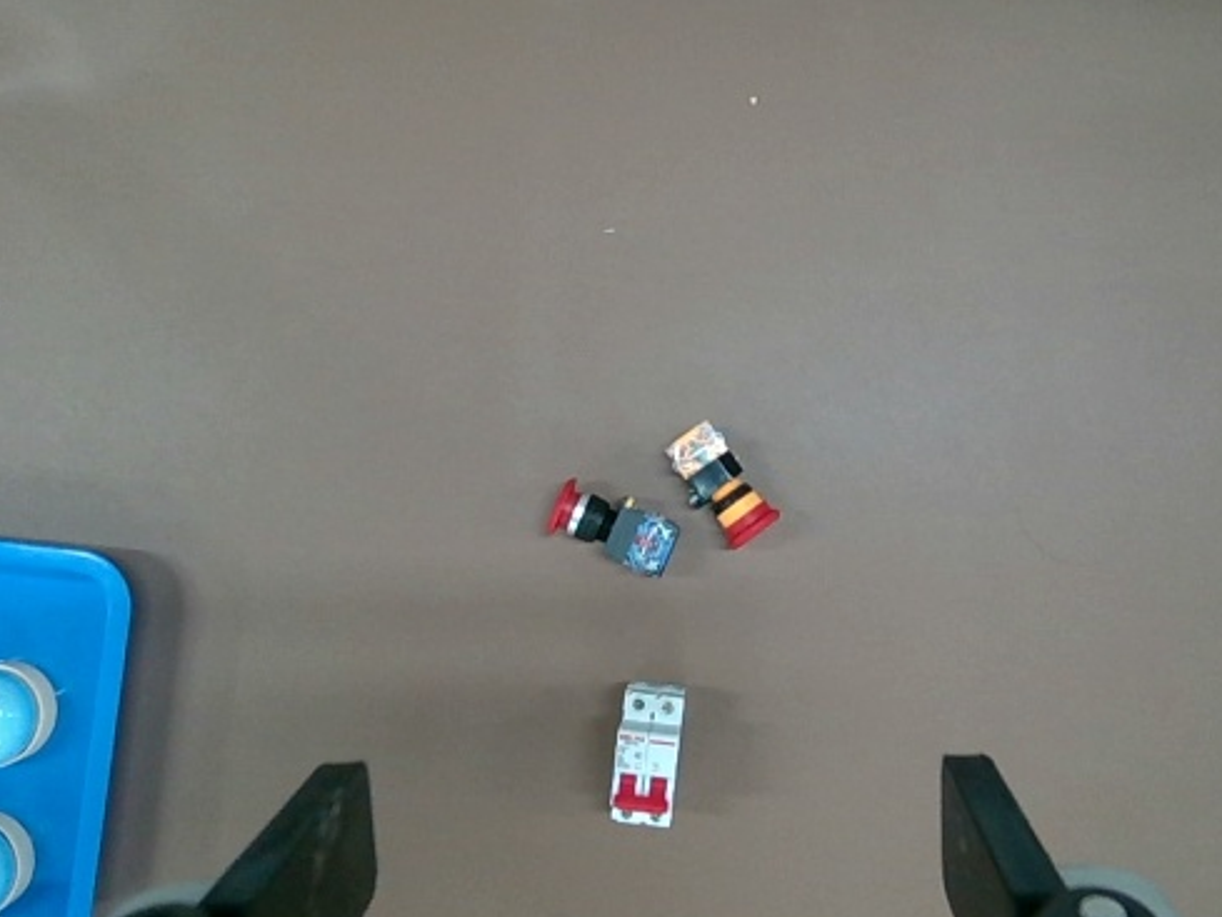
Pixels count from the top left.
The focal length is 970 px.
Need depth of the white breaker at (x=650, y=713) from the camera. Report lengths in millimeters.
571 mm.
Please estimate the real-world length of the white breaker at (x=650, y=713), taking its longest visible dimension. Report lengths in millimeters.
78 mm.
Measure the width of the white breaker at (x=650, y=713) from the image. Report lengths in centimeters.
3.6 cm.
